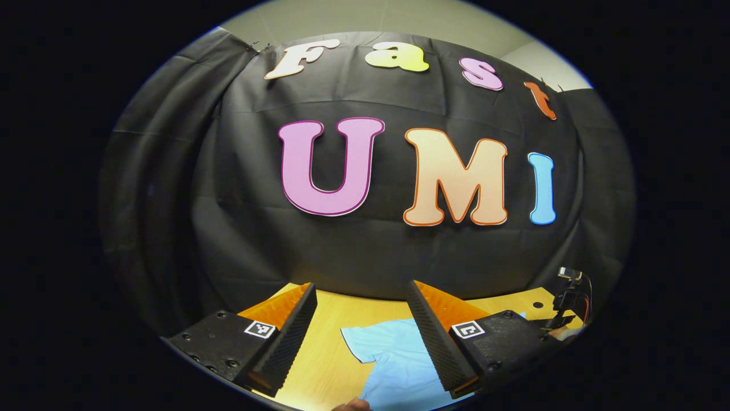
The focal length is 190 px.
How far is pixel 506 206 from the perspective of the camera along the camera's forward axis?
0.436 m

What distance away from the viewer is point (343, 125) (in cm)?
45.3

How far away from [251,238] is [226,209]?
161 mm

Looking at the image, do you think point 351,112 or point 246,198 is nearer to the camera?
point 351,112

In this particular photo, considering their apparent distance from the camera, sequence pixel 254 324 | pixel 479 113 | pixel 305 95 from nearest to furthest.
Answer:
pixel 254 324 < pixel 479 113 < pixel 305 95

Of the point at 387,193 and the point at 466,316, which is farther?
the point at 387,193

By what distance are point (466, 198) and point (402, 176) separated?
19.4 centimetres

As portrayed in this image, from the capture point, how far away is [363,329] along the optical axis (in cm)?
38.2

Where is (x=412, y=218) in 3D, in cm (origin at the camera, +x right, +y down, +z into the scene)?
(12.5, 3.0, 47.3)

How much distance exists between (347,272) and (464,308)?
1.570 ft

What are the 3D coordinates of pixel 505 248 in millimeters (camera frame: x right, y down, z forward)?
(455, 147, 449)

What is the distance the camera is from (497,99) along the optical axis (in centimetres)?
41.7

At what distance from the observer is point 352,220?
49.5 cm

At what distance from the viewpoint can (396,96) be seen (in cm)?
46.7

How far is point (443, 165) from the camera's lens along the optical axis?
450 millimetres

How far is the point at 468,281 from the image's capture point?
48.4 cm

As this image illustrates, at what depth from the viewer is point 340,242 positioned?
0.510 m

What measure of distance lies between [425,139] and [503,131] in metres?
0.298

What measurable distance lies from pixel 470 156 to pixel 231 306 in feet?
3.644

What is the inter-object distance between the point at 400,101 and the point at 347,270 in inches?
24.19

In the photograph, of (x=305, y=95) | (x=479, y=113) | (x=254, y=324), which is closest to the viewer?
(x=254, y=324)

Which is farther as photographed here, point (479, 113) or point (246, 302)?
point (246, 302)

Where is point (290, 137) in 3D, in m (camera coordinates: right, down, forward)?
(-0.227, -0.245, 0.486)
